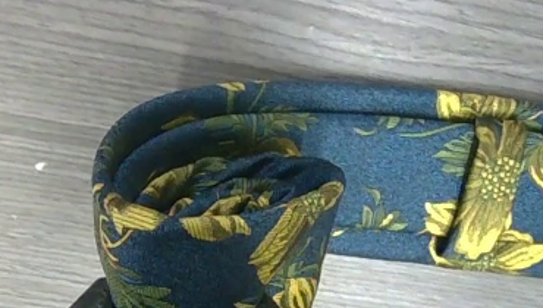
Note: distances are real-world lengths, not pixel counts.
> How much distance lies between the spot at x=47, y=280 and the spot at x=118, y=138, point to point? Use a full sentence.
From the spot at x=47, y=280 to the spot at x=118, y=138 it is 0.080 m.
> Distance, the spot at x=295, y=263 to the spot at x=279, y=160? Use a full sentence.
From the spot at x=295, y=263 to the spot at x=279, y=160 it is 0.029 m.
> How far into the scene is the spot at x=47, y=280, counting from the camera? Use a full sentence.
In camera coordinates, the spot at x=47, y=280 has a depth of 0.195 m.
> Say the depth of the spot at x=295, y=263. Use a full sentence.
The estimated depth of the spot at x=295, y=263 from the camera is 0.127 m.
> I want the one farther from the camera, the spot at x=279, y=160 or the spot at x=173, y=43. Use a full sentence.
Ranking the spot at x=279, y=160 and the spot at x=173, y=43 by depth, the farther comes out as the spot at x=173, y=43.
